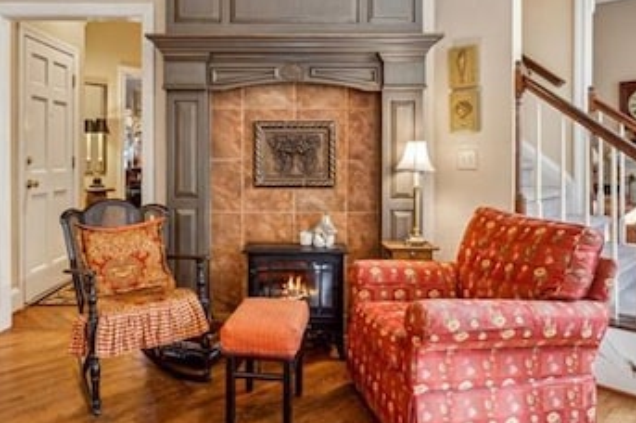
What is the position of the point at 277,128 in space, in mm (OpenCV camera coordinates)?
(-281, -565, 3555)

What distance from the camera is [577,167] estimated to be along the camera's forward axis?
409 centimetres

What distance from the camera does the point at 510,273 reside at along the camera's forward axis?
239 cm

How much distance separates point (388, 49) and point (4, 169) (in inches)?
105

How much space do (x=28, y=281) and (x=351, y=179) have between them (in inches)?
105

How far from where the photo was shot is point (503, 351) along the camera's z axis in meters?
2.07

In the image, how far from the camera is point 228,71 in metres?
3.40

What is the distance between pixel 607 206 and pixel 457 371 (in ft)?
10.9

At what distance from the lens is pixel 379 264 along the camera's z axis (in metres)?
2.74

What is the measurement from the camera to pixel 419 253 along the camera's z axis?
3227 millimetres

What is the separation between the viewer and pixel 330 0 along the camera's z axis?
3.41 m

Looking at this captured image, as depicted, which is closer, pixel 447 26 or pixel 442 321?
pixel 442 321

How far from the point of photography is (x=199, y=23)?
134 inches

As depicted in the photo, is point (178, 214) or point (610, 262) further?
point (178, 214)

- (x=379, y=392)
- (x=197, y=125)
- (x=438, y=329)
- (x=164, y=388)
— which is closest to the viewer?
(x=438, y=329)

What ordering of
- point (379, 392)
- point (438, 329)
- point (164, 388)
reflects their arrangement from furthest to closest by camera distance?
point (164, 388), point (379, 392), point (438, 329)

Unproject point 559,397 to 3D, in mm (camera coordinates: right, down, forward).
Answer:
(932, 717, 2161)

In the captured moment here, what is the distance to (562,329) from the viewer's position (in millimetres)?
2061

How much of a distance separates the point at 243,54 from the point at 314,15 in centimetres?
53

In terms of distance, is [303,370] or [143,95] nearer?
[303,370]

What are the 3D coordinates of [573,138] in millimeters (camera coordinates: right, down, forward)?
(1958, -575, 4151)

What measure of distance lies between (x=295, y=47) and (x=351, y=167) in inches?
34.4

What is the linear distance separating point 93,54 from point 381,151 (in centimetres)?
358
